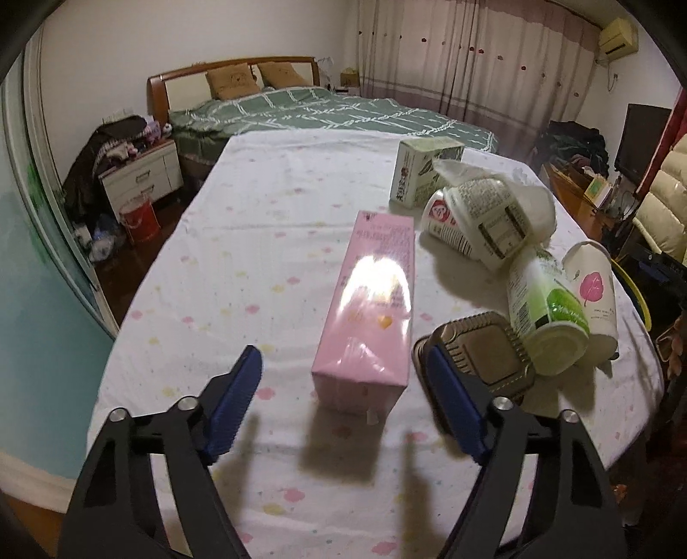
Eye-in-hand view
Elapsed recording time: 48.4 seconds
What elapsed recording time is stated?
48.4 seconds

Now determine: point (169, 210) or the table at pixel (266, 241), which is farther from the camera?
Point (169, 210).

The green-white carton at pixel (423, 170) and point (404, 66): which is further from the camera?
Point (404, 66).

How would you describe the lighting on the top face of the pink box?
Bright, with a glossy glare.

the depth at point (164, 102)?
129 centimeters.

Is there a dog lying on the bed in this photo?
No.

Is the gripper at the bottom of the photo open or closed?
It is open.

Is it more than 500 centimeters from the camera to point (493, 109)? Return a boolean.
False

